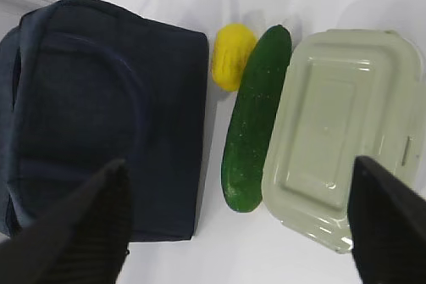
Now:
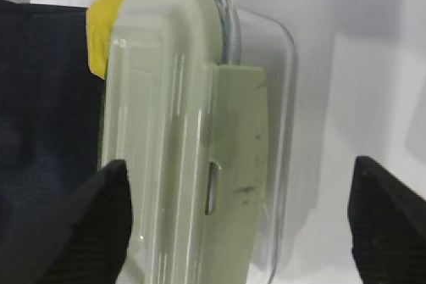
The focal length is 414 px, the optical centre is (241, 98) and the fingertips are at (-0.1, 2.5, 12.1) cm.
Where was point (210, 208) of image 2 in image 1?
[405, 162]
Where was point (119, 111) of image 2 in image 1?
[304, 105]
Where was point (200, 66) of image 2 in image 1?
[410, 82]
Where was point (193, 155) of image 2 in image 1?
[398, 132]
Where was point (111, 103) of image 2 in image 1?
[295, 100]
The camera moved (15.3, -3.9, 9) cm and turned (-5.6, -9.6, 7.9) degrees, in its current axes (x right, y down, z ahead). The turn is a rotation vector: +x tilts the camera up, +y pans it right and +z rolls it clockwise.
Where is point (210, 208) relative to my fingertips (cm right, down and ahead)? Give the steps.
Same point in image 1: (405, 162)
Lens distortion: small
With the camera's turn undone = (405, 162) rotated by (5.6, 9.6, -7.9) degrees = (495, 95)
Disparity in x = 495 - 210 = 285 px
Pixels from centre = 495 - 241 = 254 px
Depth = (focal length · move right - pixels from centre · move ahead) / disparity = (414 · 15.3 - 254 · 9) / 285 = (6334.2 - 2286) / 285 = 4048.2 / 285 = 14.2 cm
Right of the camera = (x - centre x) · depth / focal length = (210 - 241) · 14.2 / 414 = -1.1 cm
Down from the camera = (y - centre y) · depth / focal length = (208 - 98) · 14.2 / 414 = 3.8 cm
From the fingertips = (right, down, depth) - fingertips = (-1.1, 3.8, 14.2) - (-0.1, 2.5, 12.1) = (-1.0, 1.3, 2.1) cm
Is that point where the fingertips would close? no
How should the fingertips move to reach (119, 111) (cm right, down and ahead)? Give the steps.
Same point in image 1: (304, 105)
Lens distortion: small
With the camera's turn undone = (304, 105) rotated by (5.6, 9.6, -7.9) degrees = (375, 50)
Disparity in x = 375 - 119 = 256 px
Pixels from centre = 375 - 241 = 134 px
Depth = (focal length · move right - pixels from centre · move ahead) / disparity = (414 · 15.3 - 134 · 9) / 256 = (6334.2 - 1206) / 256 = 5128.2 / 256 = 20.0 cm
Right of the camera = (x - centre x) · depth / focal length = (119 - 241) · 20.0 / 414 = -5.9 cm
Down from the camera = (y - centre y) · depth / focal length = (111 - 98) · 20.0 / 414 = 0.6 cm
From the fingertips = (right, down, depth) - fingertips = (-5.9, 0.6, 20.0) - (-0.1, 2.5, 12.1) = (-5.8, -1.9, 7.9) cm
Is that point where the fingertips would close? no
